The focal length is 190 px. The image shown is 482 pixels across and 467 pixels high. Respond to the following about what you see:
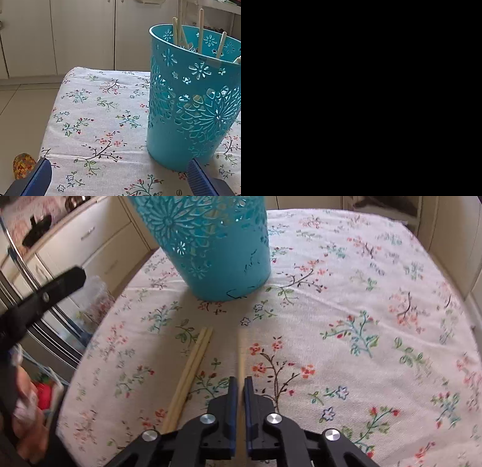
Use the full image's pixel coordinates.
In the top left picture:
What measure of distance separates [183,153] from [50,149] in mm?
175

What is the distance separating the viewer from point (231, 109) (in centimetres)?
16.4

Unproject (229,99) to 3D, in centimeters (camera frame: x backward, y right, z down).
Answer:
(-15.3, 9.8, 0.0)

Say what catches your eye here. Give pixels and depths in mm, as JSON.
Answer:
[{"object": "teal perforated basket", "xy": [200, 102], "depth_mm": 161}, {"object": "colourful ball", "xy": [23, 164], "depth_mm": 569}]

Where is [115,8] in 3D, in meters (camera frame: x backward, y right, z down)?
(-0.992, -0.028, -0.506)

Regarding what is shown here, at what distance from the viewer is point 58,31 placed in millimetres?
1044

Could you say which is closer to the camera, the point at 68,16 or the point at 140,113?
the point at 140,113

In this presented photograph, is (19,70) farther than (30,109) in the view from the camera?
Yes

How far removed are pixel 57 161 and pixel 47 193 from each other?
1.95 inches

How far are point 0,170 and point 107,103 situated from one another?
650mm

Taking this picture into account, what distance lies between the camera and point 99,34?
1.076 meters

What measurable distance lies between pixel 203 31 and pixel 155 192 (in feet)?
0.720

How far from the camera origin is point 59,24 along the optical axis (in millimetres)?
1022

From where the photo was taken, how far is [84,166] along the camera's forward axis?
0.229 m

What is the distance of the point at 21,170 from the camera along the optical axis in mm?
552

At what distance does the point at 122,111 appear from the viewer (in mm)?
329

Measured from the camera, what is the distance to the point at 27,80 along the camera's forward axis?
47.45 inches

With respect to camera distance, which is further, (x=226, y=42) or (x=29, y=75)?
(x=29, y=75)
